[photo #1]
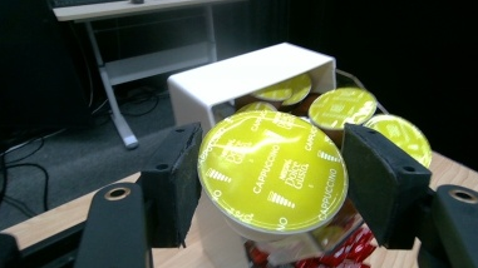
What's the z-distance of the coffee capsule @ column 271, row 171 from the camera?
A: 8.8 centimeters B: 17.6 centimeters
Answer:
A
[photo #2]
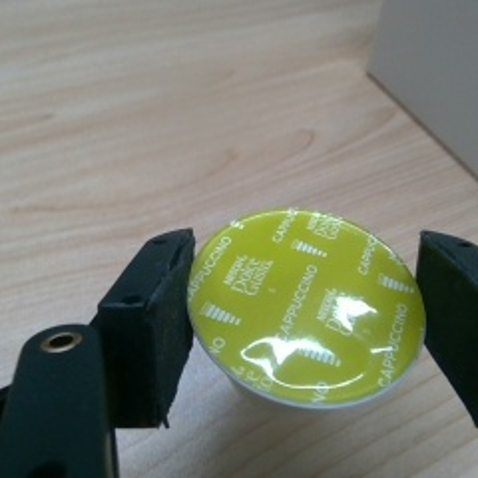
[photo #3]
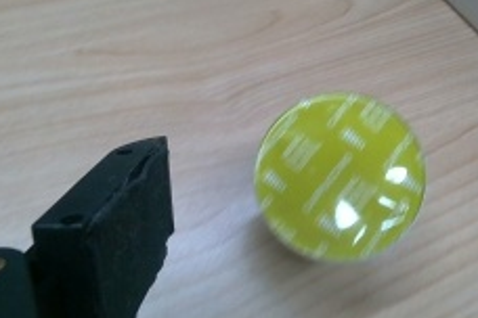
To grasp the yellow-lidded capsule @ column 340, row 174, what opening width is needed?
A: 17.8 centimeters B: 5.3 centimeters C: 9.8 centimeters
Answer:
B
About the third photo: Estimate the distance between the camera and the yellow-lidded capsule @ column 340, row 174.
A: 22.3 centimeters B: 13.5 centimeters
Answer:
B
